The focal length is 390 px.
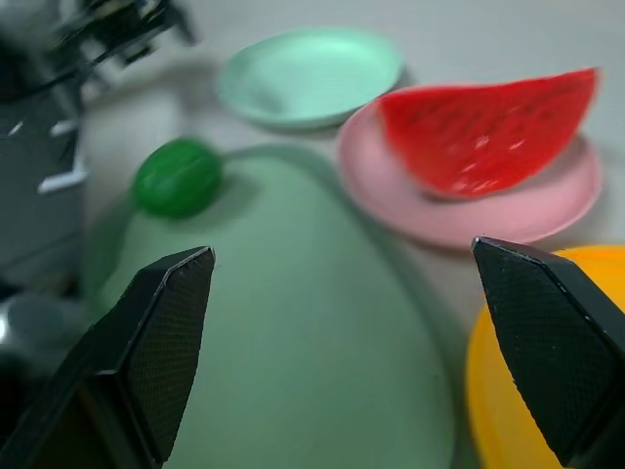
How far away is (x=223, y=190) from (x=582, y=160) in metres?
0.27

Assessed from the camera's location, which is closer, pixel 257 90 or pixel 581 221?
pixel 581 221

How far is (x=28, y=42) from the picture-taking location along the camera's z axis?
0.34 m

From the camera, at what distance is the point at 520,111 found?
25.5cm

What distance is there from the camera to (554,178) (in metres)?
0.27

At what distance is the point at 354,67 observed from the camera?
419 mm

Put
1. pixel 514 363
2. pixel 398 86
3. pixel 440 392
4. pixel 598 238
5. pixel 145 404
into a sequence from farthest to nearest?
pixel 398 86, pixel 598 238, pixel 440 392, pixel 514 363, pixel 145 404

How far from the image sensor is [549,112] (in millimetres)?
257

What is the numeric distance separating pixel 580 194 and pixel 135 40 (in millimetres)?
423

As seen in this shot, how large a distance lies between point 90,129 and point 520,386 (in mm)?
446

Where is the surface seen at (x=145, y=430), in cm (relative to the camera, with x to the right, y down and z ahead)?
(-2.6, 3.2, 6.2)

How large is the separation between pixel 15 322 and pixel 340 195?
366 millimetres

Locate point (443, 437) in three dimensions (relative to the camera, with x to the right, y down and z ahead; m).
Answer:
(0.065, 0.097, 0.183)

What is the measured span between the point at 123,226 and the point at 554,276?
0.981ft

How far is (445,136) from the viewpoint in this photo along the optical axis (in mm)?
262

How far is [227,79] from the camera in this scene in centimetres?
41.7

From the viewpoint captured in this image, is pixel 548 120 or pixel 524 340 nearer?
pixel 524 340

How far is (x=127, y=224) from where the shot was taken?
30.2 centimetres

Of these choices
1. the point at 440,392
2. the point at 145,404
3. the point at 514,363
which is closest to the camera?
the point at 145,404

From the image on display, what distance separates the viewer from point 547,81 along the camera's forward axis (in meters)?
0.25

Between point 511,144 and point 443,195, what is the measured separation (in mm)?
56

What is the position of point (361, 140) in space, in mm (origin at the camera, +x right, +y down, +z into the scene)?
(46, -79, 327)

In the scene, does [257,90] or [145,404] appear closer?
[145,404]
